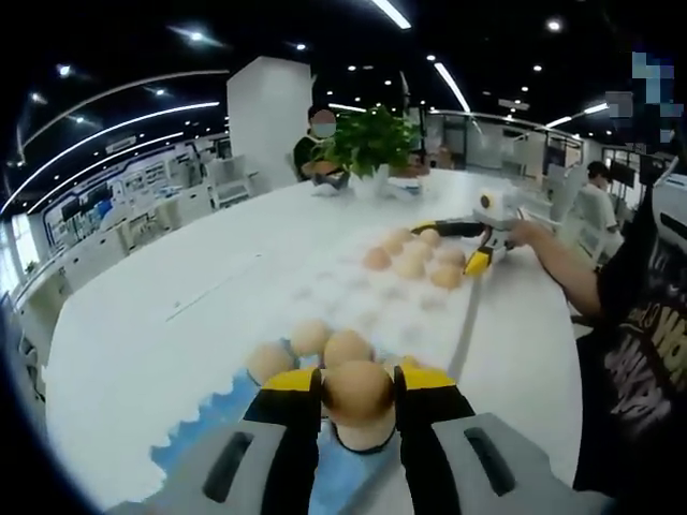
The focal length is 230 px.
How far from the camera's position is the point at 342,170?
0.91 meters

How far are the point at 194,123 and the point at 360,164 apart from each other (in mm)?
5205

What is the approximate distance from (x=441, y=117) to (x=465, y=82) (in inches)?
52.48

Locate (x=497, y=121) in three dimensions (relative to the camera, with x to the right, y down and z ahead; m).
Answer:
(3.586, -3.445, 3.973)

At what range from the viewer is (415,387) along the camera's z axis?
0.08 metres

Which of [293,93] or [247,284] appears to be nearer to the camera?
[247,284]

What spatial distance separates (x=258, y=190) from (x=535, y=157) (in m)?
6.07

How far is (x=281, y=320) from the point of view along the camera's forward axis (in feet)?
0.86

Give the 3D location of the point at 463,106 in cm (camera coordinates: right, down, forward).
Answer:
(275.0, -383.4, 418.6)

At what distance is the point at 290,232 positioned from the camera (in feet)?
1.88

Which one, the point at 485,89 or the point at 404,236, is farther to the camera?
the point at 485,89

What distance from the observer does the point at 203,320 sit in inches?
11.32

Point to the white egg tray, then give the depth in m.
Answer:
(354, 295), 0.282 m

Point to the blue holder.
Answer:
[193, 436]

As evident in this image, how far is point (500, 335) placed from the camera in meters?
0.23

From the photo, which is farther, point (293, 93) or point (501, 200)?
point (293, 93)

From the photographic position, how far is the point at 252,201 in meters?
0.99

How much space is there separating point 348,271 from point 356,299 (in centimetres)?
6.7

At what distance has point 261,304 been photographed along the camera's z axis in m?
0.32

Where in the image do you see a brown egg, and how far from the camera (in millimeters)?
(359, 395), 90 millimeters
